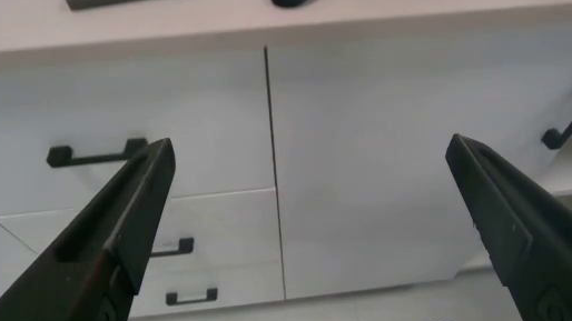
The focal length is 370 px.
Input: Which is the closer of the two, the surface at 535,119 or the surface at 45,61?
Output: the surface at 45,61
Input: Work out which of the surface at 207,40 and the surface at 196,299 is closer to the camera.
Output: the surface at 207,40
Input: Is the surface at 178,220 at a shallower depth than the surface at 56,1?
Output: no
Input: Camera distance of the surface at 338,31?
Output: about 30.6cm
Input: Straight-line distance, the surface at 207,40 to the surface at 178,220?
Output: about 30.6cm
Input: how far is the surface at 338,31 from the surface at 56,1 in real life
Output: about 25.5cm
Input: Measure the surface at 196,299 to the surface at 535,119, straight line.
Output: about 66.6cm
